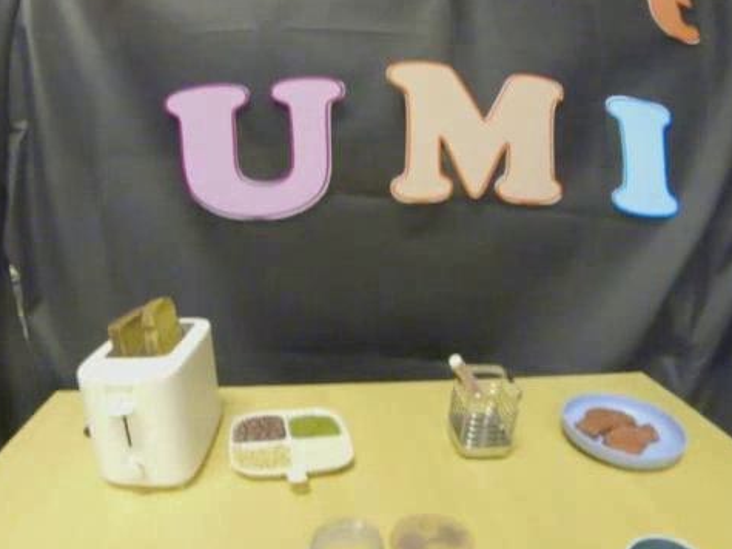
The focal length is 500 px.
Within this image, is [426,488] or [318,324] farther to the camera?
[318,324]

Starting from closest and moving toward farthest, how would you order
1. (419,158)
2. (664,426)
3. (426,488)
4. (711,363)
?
(426,488), (664,426), (419,158), (711,363)

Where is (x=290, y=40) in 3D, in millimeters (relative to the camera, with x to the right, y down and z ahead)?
(-118, -497, 819)

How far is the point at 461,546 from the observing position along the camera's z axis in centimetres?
41.7

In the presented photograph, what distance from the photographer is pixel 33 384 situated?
76.7 cm

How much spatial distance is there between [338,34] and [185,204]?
451mm

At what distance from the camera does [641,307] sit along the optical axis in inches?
38.56

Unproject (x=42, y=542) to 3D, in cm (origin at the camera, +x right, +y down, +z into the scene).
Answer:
(-32.3, 28.4, 35.5)

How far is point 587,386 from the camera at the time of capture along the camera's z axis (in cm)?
91.0

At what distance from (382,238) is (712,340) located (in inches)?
32.46

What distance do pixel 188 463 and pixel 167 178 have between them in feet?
1.866

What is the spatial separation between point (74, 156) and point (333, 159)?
459mm

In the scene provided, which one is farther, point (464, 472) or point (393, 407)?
point (393, 407)

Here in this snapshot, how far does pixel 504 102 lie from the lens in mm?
891

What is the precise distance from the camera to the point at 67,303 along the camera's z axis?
805mm

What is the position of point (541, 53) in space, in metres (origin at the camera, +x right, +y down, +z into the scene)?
(0.353, -0.536, 0.887)

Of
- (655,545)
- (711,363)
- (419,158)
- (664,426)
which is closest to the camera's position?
(655,545)

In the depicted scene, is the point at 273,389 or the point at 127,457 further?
the point at 273,389

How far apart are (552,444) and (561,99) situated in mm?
744

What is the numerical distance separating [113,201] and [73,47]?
386 millimetres

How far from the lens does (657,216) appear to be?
3.206 feet

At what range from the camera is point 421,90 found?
86.7 cm

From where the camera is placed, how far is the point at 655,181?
965 mm
